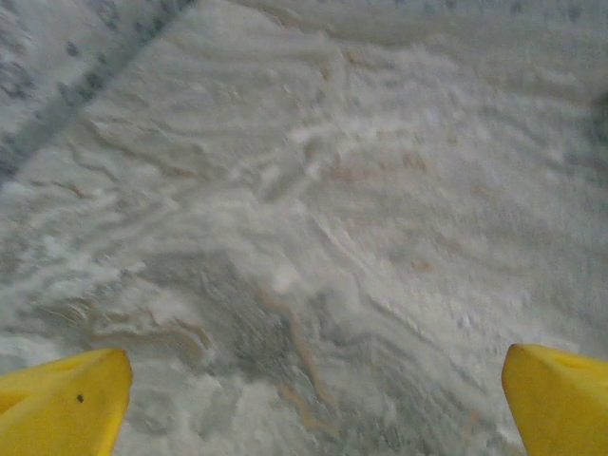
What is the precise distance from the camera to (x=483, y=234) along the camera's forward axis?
190mm

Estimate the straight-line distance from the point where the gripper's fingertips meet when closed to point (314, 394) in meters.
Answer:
0.060

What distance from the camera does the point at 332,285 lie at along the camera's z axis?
0.572 feet

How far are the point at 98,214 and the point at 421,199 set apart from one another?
0.179 m

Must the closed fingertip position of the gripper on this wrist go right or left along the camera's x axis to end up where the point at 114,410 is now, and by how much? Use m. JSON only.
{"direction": "left", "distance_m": 0.047}

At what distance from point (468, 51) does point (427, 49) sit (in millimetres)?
34

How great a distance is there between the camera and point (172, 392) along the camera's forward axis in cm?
14.6

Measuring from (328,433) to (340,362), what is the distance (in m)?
0.027

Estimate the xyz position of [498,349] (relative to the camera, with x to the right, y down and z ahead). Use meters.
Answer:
(0.079, 0.050, 0.154)

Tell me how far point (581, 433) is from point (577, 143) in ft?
0.732

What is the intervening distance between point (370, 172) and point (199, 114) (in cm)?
12.8

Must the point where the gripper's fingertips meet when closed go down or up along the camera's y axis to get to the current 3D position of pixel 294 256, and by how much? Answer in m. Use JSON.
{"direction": "up", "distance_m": 0.021}

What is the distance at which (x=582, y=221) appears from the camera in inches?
7.65

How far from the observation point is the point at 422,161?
0.225 meters

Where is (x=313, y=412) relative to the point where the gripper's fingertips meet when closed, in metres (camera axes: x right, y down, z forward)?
(0.001, 0.035, 0.048)

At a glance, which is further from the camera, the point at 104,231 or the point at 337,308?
the point at 104,231

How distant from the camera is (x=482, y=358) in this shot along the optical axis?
0.152m

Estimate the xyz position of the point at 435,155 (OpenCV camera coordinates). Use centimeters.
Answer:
(7.8, -4.5, 22.8)

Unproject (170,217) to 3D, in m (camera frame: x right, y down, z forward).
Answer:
(-0.075, -0.006, 0.202)

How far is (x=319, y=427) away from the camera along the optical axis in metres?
0.137

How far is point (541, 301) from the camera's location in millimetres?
167

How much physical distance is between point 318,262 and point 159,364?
8.3cm

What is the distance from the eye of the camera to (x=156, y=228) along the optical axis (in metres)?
0.198

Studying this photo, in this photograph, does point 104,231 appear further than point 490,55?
No

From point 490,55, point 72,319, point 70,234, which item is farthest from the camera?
point 490,55

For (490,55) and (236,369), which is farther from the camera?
(490,55)

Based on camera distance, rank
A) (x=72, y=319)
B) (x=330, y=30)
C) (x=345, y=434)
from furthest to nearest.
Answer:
(x=330, y=30) → (x=72, y=319) → (x=345, y=434)
